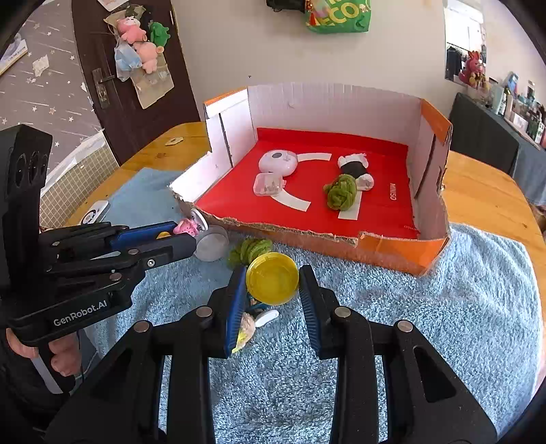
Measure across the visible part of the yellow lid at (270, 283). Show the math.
Real size: about 3.1 cm
Endpoints: (263, 302), (282, 253)
Size in pixels = sqrt((282 - 263)^2 + (302 - 253)^2) = 53 px
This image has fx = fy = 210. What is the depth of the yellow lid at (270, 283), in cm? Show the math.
Distance = focal length * real size / size in pixels = 210 * 3.1 / 53 = 12.3 cm
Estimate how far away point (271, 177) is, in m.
0.258
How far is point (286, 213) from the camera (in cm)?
22.5
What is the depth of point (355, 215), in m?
0.209
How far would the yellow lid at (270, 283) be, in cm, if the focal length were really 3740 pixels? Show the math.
Distance = focal length * real size / size in pixels = 3740 * 3.1 / 53 = 218.8 cm
